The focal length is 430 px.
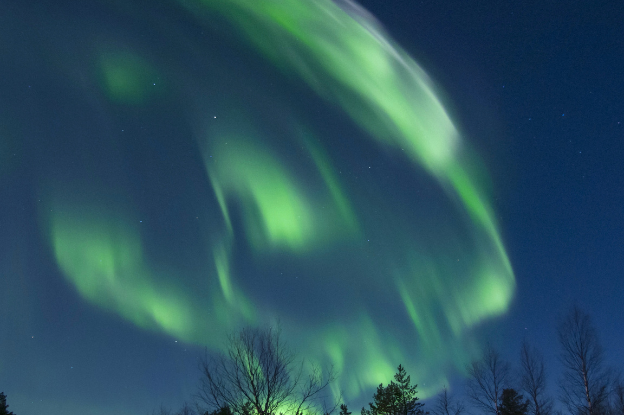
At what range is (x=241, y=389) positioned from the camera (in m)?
24.2

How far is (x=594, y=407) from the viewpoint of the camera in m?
40.1

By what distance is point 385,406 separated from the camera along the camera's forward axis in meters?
56.1

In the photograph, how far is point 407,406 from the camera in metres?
55.2

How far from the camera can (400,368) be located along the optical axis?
57310 millimetres

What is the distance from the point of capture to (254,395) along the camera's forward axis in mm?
23982
